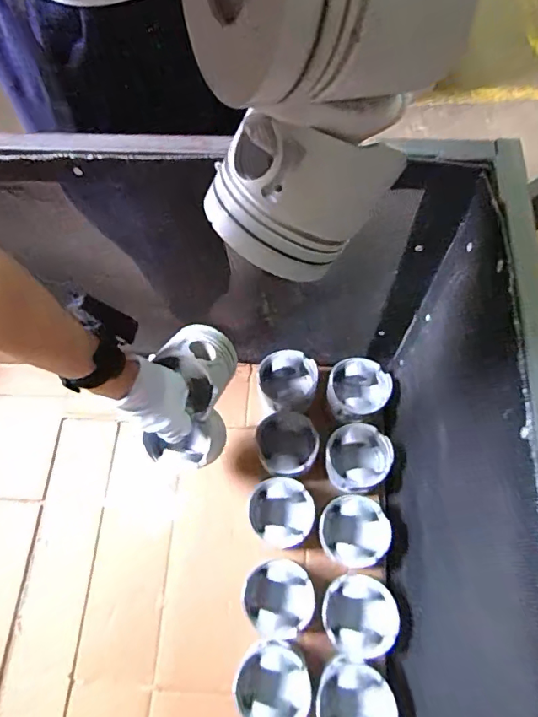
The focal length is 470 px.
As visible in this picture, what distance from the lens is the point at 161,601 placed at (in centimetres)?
68.6

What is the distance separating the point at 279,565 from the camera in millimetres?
626

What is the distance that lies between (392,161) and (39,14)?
328 millimetres

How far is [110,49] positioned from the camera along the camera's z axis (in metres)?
0.399

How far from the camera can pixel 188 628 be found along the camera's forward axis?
670 millimetres

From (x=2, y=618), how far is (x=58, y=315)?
691 mm

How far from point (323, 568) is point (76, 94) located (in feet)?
2.136

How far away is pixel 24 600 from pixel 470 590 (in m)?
0.603

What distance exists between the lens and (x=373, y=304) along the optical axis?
654 millimetres

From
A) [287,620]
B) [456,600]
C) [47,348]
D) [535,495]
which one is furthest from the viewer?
[287,620]

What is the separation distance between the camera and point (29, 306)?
1.258 feet

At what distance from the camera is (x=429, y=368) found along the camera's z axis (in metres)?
0.579

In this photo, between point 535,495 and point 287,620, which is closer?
point 535,495

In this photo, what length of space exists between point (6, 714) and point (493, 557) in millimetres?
655

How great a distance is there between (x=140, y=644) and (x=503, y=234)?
0.680m

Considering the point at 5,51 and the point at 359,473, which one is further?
the point at 359,473

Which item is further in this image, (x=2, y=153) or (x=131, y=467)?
(x=131, y=467)

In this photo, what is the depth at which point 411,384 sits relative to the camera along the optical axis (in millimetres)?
666

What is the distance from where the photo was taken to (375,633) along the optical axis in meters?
0.617

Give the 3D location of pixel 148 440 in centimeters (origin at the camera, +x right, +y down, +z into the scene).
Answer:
(-15.6, 10.7, 61.4)

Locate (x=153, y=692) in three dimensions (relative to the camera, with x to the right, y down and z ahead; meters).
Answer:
(-0.156, 0.448, 0.636)

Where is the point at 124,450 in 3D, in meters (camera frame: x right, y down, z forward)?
(-0.236, 0.151, 0.773)

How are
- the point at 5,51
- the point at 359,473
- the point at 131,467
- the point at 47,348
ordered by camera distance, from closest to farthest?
1. the point at 47,348
2. the point at 5,51
3. the point at 359,473
4. the point at 131,467
